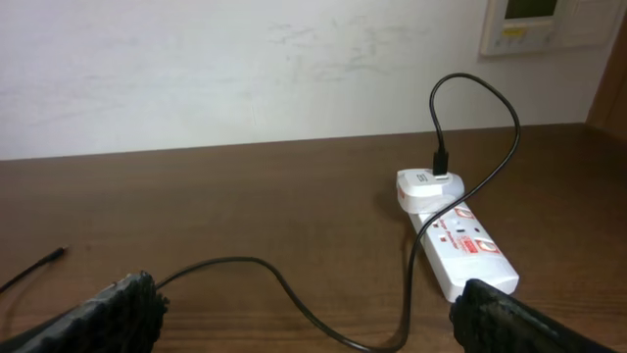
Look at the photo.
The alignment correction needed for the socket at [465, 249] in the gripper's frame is 14.8cm to the right and 12.0cm down.
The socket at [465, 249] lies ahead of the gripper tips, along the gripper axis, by 17.7cm.
